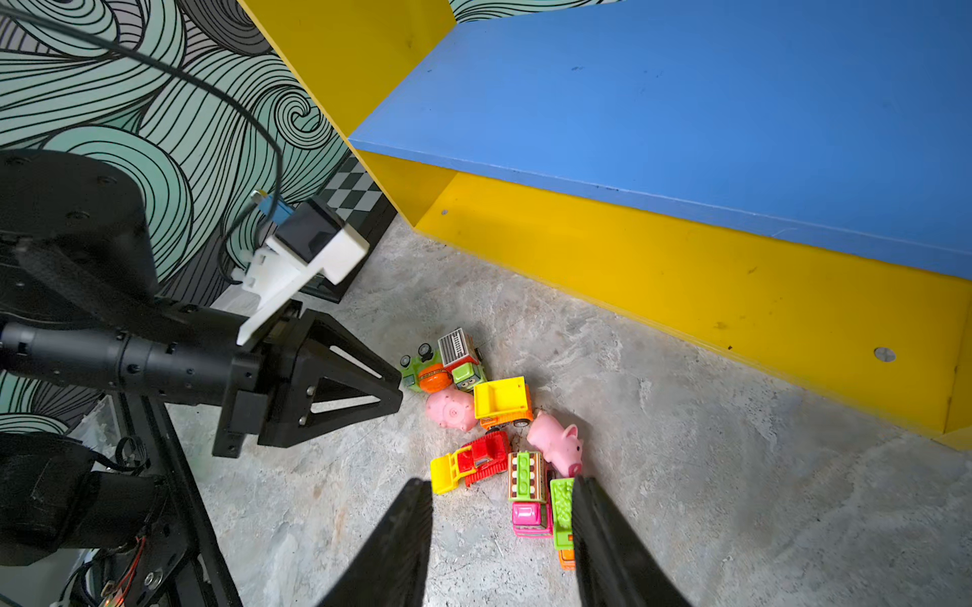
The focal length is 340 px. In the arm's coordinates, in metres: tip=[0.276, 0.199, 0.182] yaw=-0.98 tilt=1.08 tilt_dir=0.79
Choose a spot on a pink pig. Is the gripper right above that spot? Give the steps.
Pink pig: at (555, 439)
Spot straight below the gripper: (587, 522)
Error right in the picture ~ -0.013 m
Error up in the picture ~ 0.046 m
Picture right, in the arm's axes = (cos(yaw), sin(yaw)) = (cos(-0.98), sin(-0.98)) = (0.557, -0.830)
Picture up, in the arm's axes = (-sin(yaw), cos(yaw)) = (0.830, 0.557)
Move = error right * picture right + error up * picture up = -0.013 * (0.557, -0.830) + 0.046 * (0.830, 0.557) = (0.031, 0.036) m
Target = tip + move = (0.276, 0.199) + (0.031, 0.036) = (0.307, 0.235) m
Distance to move = sqrt(0.031**2 + 0.036**2) = 0.048 m
Lined up (within 0.02 m)? 0.048 >= 0.02, so no
